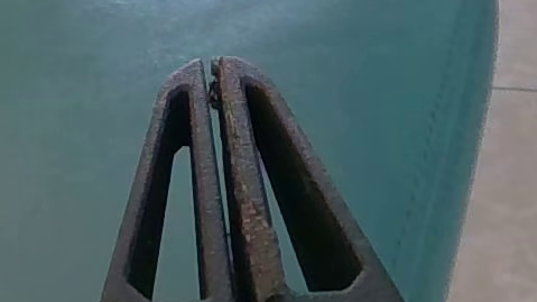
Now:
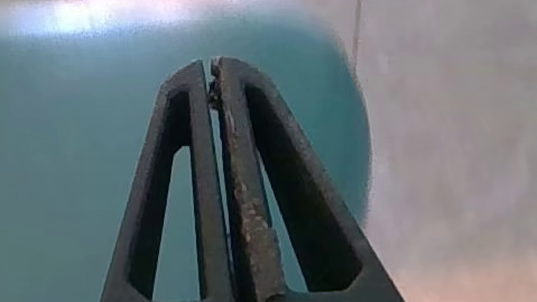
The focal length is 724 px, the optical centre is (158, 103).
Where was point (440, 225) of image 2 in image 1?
out of view
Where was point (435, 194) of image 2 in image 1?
[472, 276]
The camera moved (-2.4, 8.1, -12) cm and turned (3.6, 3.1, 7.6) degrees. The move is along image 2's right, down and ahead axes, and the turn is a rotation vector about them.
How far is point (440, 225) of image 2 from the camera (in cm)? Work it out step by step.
Same point in image 1: out of view, so can't triangulate
Depth ≈ 90.9 cm
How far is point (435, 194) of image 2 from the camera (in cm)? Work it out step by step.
Same point in image 1: (472, 276)
Lens distortion: small
Corrected for the turn = (472, 276) rotated by (-3.6, -3.1, -7.6) degrees = (454, 280)
Parallax in y = 280 − 194 = 86 px
Pixels from centre = 280 − 103 = 177 px
Depth = (focal length × move down − pixels from centre × move ahead) / parallax = (724 × 8.1 − 177 × (-12)) / 86 = (5864.4 − (-2124)) / 86 = 7988.4 / 86 = 92.9 cm
